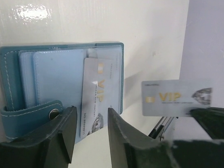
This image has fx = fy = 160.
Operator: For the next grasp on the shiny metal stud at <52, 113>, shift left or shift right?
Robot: Left.
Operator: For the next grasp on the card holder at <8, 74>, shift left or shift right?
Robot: Left.
